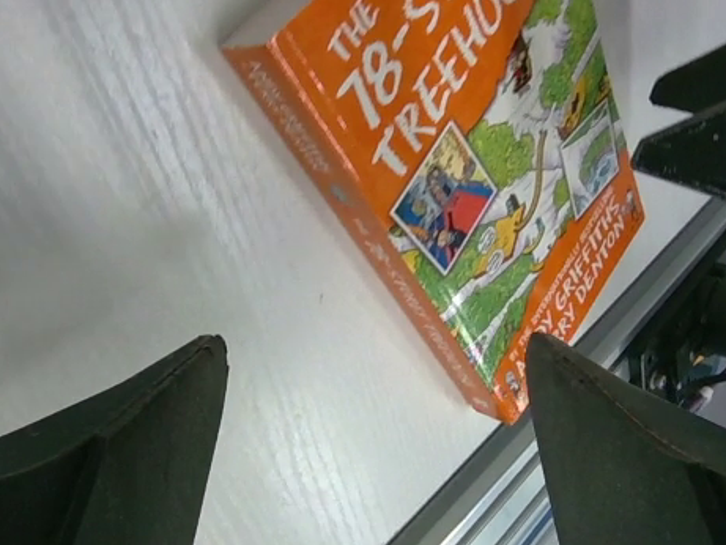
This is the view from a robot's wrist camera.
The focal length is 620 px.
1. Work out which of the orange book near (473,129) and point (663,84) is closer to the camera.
The orange book near (473,129) is in front.
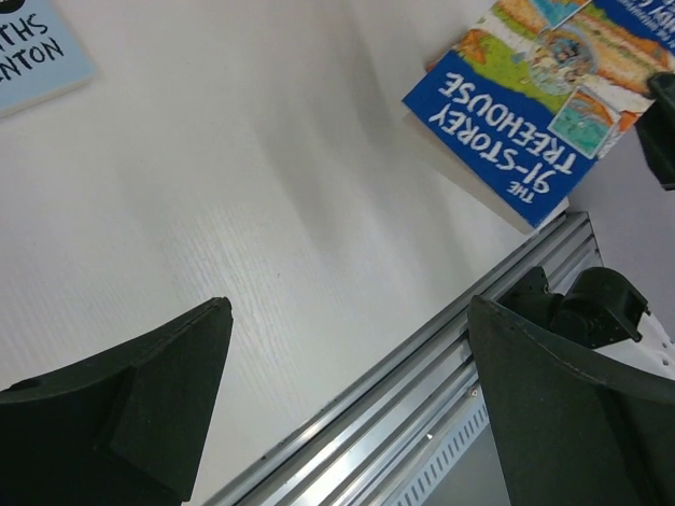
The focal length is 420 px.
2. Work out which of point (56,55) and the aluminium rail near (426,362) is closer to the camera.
Point (56,55) is in front.
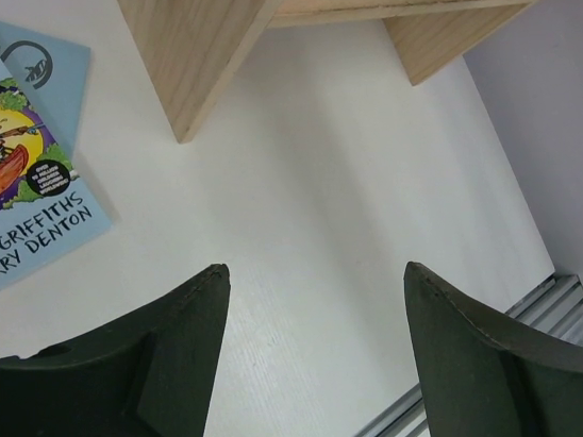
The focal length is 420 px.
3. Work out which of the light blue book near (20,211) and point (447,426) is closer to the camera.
Point (447,426) is in front.
